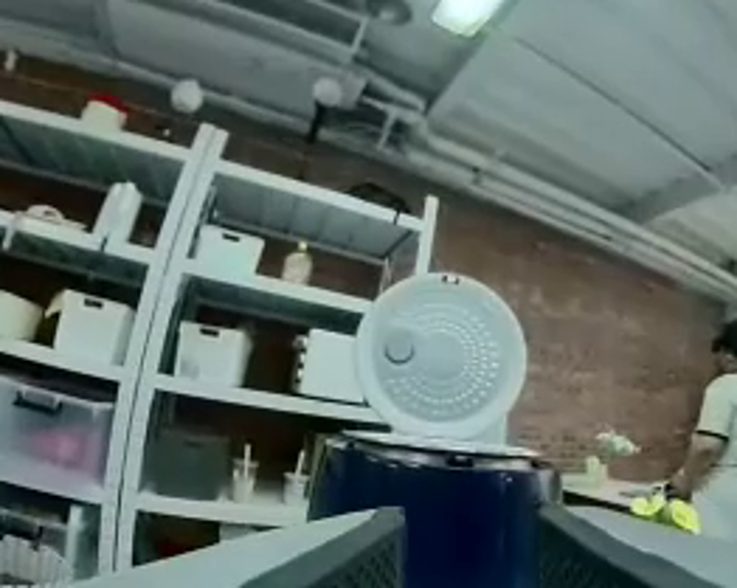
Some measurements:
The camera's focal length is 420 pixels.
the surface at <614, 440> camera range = 178.0 cm
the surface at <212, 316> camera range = 210.9 cm
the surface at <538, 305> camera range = 272.4 cm
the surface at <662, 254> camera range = 289.3 cm
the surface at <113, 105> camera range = 166.2 cm
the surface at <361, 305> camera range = 172.4 cm
